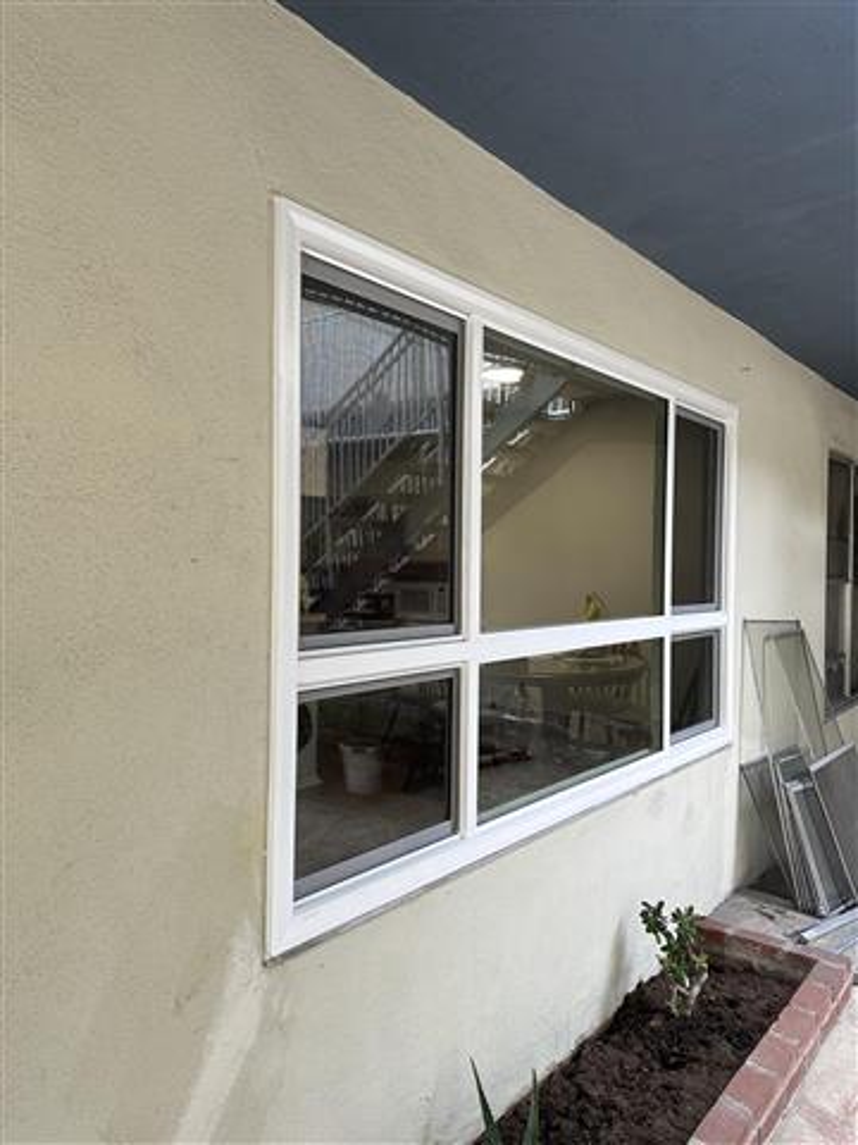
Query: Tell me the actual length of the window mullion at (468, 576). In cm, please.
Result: approximately 140 cm
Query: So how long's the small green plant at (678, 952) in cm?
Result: approximately 39 cm
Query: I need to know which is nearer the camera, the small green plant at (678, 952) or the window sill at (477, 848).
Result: the window sill
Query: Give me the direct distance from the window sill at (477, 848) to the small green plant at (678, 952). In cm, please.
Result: approximately 103 cm
